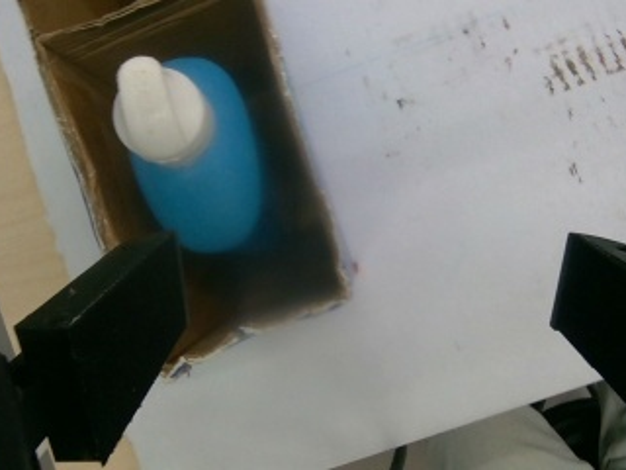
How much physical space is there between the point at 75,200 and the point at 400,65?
28.4 centimetres

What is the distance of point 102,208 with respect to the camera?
0.184 metres

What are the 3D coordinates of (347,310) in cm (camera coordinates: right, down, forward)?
(2.7, 5.9, 33.2)

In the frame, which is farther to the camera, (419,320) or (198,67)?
(419,320)

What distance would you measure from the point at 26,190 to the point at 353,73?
0.292 meters

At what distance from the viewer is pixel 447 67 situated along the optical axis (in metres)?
0.327

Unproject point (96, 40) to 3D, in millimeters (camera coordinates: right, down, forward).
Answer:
(-96, -86, 189)

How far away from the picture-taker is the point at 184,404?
0.341 meters

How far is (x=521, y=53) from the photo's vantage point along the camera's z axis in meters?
0.323

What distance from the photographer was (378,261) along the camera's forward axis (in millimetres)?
330

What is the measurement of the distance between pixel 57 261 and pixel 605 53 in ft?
1.554

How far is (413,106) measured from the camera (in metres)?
0.328

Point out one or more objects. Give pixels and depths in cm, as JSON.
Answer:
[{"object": "white cap", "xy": [190, 155], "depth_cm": 15.5}]

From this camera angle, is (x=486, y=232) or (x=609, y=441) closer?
(x=486, y=232)

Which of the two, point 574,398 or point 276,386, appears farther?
point 574,398

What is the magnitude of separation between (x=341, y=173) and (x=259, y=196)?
6.21 inches

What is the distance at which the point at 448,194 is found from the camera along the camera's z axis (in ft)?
1.070

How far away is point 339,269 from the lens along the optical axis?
0.173 meters
